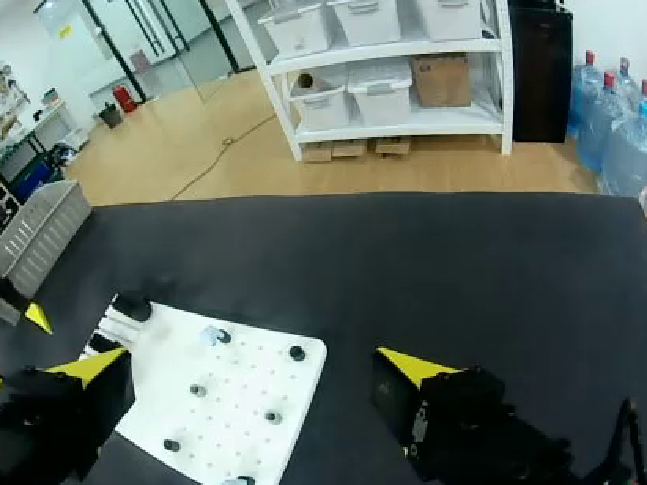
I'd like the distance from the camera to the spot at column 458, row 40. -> 109 cm
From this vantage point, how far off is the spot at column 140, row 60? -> 325 cm
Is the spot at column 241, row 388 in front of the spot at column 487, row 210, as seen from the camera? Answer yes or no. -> Yes
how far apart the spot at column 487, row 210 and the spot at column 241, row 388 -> 31 cm
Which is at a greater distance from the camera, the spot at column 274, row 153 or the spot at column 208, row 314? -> The spot at column 274, row 153
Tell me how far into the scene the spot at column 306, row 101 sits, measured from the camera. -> 155 cm
